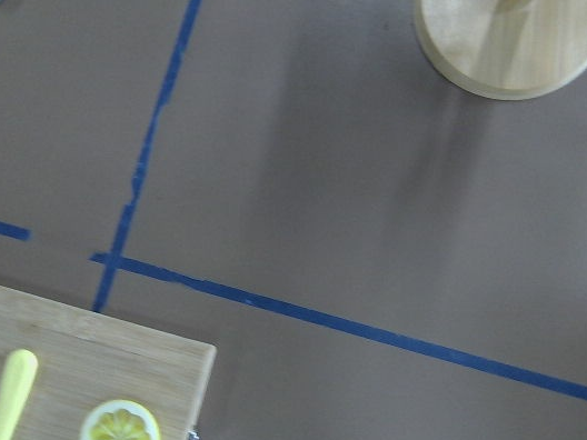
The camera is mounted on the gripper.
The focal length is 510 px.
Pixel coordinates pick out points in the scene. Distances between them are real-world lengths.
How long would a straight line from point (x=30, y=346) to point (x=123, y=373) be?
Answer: 7.6cm
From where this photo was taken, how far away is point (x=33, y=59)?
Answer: 42.2cm
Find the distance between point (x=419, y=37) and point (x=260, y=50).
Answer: 12.6cm
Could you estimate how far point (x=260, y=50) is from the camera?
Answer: 41.4cm
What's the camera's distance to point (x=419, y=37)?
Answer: 40.5cm
